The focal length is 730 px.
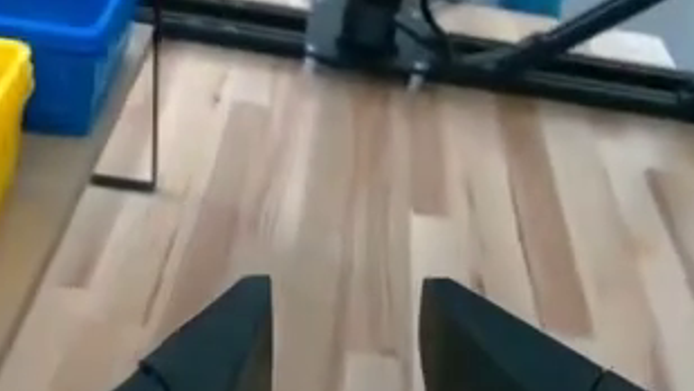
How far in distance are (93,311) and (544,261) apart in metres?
0.350

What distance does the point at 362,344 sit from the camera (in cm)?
50.2

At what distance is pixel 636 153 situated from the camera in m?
0.739

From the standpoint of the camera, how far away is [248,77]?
0.720 metres

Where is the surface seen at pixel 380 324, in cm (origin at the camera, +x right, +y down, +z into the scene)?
(2.2, 9.1, 51.8)

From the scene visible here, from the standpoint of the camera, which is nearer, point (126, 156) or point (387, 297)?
point (387, 297)

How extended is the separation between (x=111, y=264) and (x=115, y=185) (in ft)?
0.279

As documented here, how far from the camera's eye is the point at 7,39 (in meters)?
0.323

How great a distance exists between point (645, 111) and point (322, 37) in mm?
354

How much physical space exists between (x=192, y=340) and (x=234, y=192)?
517 mm

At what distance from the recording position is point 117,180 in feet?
1.897

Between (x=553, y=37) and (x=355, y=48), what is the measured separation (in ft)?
0.654

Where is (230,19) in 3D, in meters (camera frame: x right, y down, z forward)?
(-0.129, -0.192, 0.784)

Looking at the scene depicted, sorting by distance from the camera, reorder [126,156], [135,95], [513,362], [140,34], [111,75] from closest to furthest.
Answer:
[513,362] → [111,75] → [140,34] → [126,156] → [135,95]

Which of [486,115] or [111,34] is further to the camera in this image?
[486,115]

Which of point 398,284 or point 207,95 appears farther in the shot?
point 207,95

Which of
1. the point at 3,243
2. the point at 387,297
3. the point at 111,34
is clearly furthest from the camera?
the point at 387,297

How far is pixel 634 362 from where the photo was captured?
535 millimetres

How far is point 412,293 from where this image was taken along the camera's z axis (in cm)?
54.6

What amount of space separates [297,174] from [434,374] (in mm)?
529

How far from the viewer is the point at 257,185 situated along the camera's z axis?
604mm

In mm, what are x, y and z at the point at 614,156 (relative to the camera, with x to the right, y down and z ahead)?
(259, -39, 728)

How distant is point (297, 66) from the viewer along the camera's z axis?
75.0 cm
